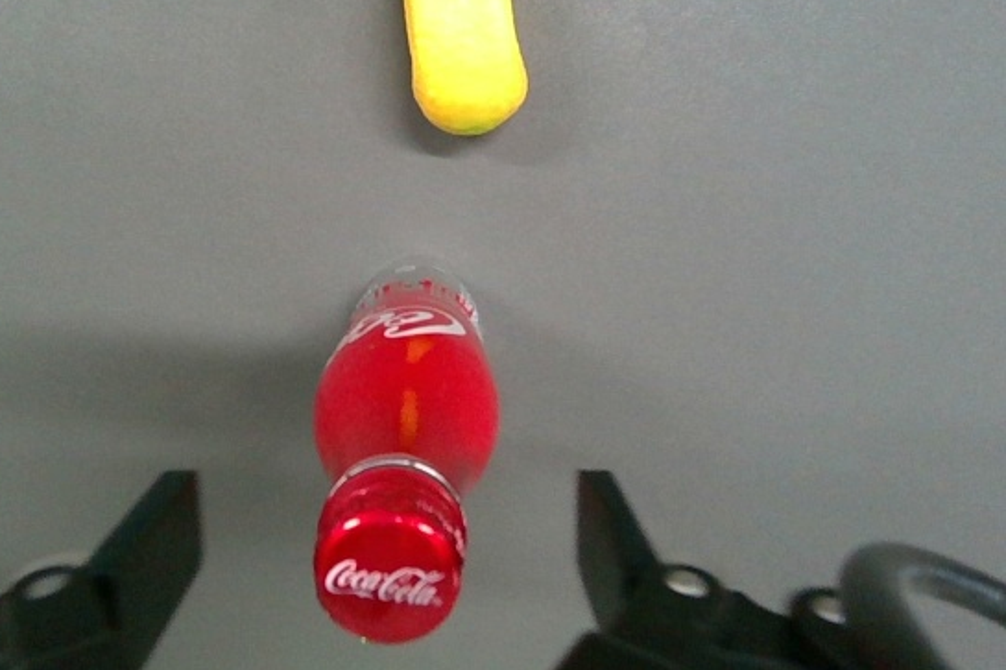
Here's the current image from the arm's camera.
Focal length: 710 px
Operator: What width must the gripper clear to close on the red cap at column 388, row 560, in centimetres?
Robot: 2.5 cm
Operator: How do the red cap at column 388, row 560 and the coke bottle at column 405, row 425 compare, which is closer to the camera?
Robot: Pretty sure it's the red cap.
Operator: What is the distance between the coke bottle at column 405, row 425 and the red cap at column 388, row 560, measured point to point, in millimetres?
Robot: About 43 mm apart.
